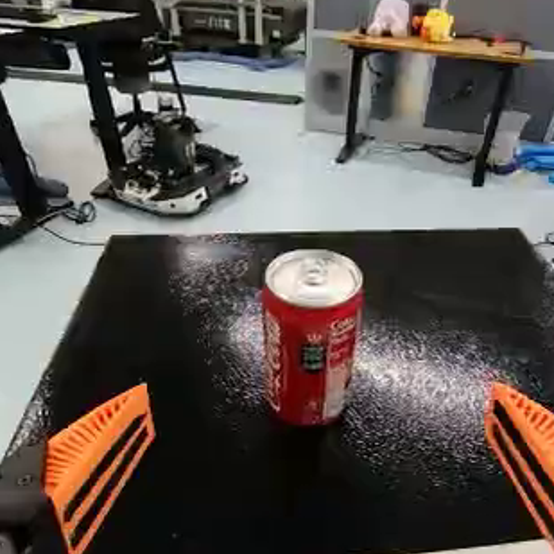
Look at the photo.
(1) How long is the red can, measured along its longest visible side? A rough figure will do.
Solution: Looks like 11 centimeters.
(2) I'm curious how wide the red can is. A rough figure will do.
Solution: I'd put it at 5 centimeters.
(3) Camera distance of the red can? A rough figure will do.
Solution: It's 23 centimeters away.
